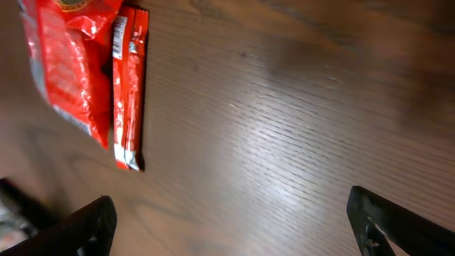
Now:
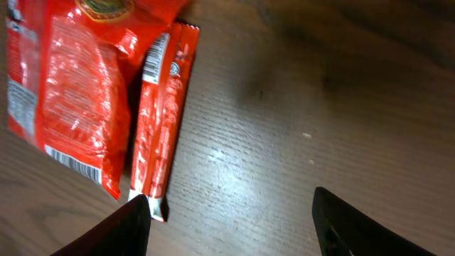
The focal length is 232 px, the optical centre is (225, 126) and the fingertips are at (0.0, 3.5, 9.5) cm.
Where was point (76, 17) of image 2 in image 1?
[53, 8]
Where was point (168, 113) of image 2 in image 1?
[131, 83]
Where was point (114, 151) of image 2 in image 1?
[96, 112]
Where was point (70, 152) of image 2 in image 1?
[68, 111]
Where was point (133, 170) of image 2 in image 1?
[115, 127]
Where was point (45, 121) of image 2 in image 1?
[50, 87]
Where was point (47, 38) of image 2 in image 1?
[40, 24]
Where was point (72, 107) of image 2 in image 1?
[63, 77]
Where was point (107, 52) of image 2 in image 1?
[75, 35]
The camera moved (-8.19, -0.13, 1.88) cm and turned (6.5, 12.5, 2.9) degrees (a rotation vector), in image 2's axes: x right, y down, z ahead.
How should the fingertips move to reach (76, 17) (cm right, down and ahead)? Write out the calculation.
Match in image 1: (53, 8)
Lens distortion: small
Without the rotation = (53, 8) rotated by (-6.5, -12.5, -2.9) degrees = (-35, 29)
Disparity in x = -35 − 76 = -111 px
Pixels from centre = -35 − 225 = -260 px
Depth = (focal length × move right − pixels from centre × move ahead) ÷ disparity = (232 × (-8.19) − (-260) × 1.88) ÷ (-111) = (-1900.08 − (-488.8)) ÷ (-111) = -1411.28 ÷ (-111) = 12.7 cm
Right of the camera ≈ -8.3 cm
Down from the camera ≈ -6.1 cm
From the fingertips = (right, down, depth) − fingertips = (-8.3, -6.1, 12.7) − (0.0, 3.5, 9.5) = (-8.3, -9.6, 3.2) cm
Between the fingers? no
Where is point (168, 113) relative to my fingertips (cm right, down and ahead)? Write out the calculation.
Match in image 1: (131, 83)
Lens distortion: small
Without the rotation = (131, 83) rotated by (-6.5, -12.5, -2.9) degrees = (65, 113)
Disparity in x = 65 − 168 = -103 px
Pixels from centre = 65 − 225 = -160 px
Depth = (focal length × move right − pixels from centre × move ahead) ÷ disparity = (232 × (-8.19) − (-160) × 1.88) ÷ (-103) = (-1900.08 − (-300.8)) ÷ (-103) = -1599.28 ÷ (-103) = 15.5 cm
Right of the camera = (x − centre x) × depth ÷ focal length = (168 − 225) × 15.5 ÷ 232 = -3.8 cm
Down from the camera = (y − centre y) × depth ÷ focal length = (113 − 126) × 15.5 ÷ 232 = -0.9 cm
From the fingertips = (right, down, depth) − fingertips = (-3.8, -0.9, 15.5) − (0.0, 3.5, 9.5) = (-3.8, -4.4, 6.0) cm
Between the fingers? no
